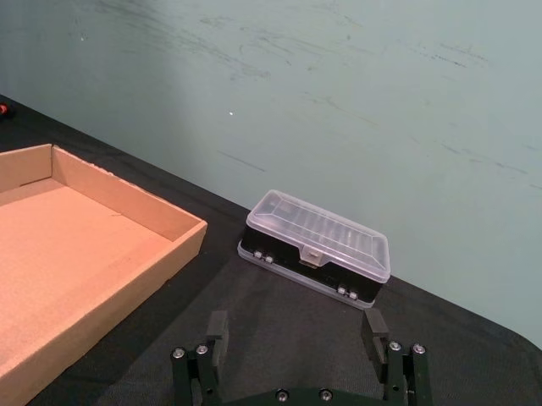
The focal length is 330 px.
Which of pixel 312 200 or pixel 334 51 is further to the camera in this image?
pixel 312 200

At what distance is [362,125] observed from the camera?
60.5cm

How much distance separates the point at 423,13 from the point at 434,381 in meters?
0.520

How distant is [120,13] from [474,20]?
659 millimetres

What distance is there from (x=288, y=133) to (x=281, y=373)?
1.597 ft

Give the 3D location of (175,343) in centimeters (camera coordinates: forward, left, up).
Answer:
(24.5, 7.0, -10.4)

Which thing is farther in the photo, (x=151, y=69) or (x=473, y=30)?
(x=151, y=69)

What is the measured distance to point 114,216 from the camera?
35.1cm

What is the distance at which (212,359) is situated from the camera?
131 mm

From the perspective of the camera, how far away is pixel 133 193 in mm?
343

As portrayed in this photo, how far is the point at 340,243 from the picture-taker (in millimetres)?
354

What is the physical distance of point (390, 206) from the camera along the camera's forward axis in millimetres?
639

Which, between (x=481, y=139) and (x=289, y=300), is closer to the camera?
(x=289, y=300)

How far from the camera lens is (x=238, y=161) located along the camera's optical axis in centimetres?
71.4

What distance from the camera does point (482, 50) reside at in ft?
1.668

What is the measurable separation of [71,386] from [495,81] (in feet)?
2.107

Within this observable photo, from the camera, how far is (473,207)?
1.922 ft

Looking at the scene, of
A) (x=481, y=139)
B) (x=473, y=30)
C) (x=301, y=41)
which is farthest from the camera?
(x=301, y=41)

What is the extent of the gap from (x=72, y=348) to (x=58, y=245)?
0.402 ft

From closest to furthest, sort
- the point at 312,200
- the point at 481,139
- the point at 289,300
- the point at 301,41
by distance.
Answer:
the point at 289,300
the point at 481,139
the point at 301,41
the point at 312,200

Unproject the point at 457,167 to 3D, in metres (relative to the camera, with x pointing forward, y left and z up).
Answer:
(0.573, -0.324, 0.063)

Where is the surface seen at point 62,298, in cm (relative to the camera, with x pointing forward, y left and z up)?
(24.7, 15.6, -7.1)

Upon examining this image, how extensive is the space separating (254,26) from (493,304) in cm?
69.4
